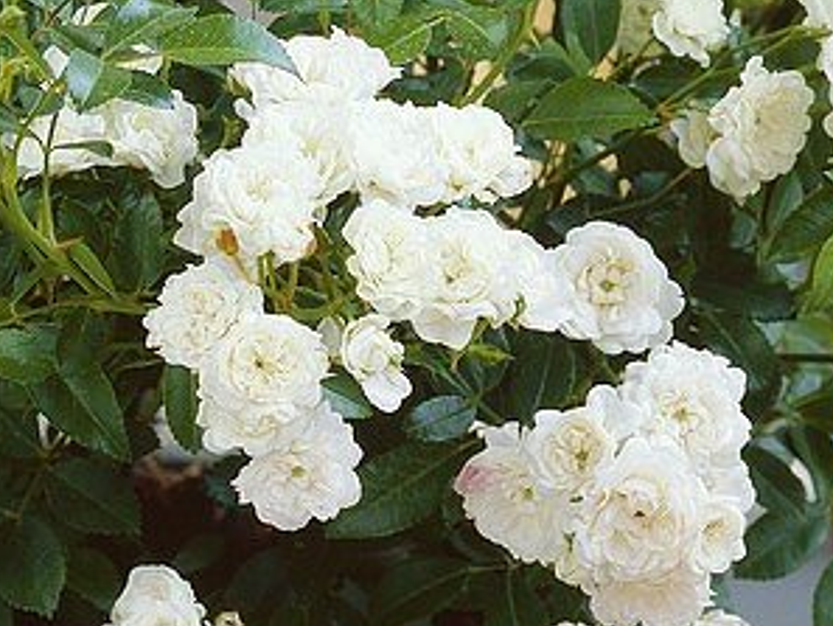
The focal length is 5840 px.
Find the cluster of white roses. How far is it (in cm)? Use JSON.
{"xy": [385, 265], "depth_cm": 152.7}
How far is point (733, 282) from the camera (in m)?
1.68
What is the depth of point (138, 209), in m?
1.59
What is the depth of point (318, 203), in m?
1.53
